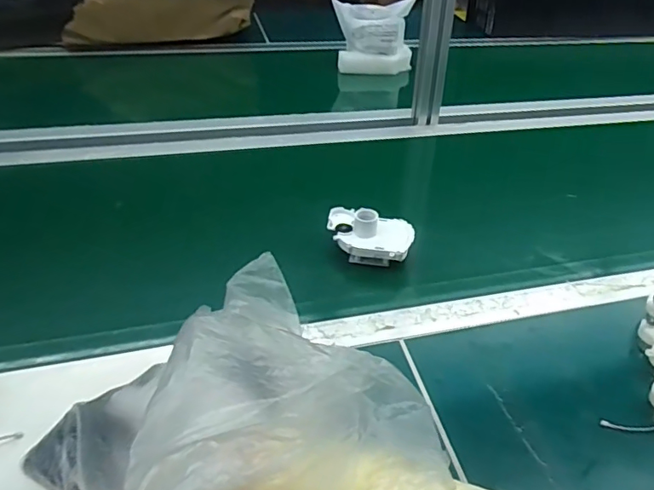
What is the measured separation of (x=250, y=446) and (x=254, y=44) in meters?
1.24

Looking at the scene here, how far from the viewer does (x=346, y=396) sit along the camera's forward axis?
305 mm

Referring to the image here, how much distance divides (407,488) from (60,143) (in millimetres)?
762

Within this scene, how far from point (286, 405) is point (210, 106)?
1168 mm

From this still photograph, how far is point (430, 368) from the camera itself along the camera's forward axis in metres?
0.48

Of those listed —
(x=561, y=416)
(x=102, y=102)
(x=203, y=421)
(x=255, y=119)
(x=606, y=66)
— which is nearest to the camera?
(x=203, y=421)

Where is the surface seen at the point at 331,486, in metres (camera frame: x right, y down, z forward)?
(0.003, 0.125, 0.275)

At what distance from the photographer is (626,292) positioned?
0.56 m

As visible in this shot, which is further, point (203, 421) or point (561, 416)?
point (561, 416)

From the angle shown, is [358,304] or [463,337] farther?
[358,304]

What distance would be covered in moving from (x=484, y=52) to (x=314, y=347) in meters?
1.41

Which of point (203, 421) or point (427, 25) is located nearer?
point (203, 421)

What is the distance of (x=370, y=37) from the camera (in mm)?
1108

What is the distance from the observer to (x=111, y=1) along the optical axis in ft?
3.69

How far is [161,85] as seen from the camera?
1.24 metres

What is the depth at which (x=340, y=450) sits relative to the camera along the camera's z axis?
28.7 cm

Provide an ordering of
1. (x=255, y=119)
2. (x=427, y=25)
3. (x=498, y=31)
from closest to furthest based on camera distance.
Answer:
(x=427, y=25), (x=255, y=119), (x=498, y=31)

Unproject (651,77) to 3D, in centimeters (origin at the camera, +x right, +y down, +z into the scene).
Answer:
(104.1, -53.9, 159.0)

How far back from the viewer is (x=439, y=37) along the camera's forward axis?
82.9 centimetres

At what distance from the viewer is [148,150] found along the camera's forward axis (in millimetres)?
851

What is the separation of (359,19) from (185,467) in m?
1.06

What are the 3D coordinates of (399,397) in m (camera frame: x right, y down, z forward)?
(0.045, 0.092, 0.315)

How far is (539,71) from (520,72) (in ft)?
0.24
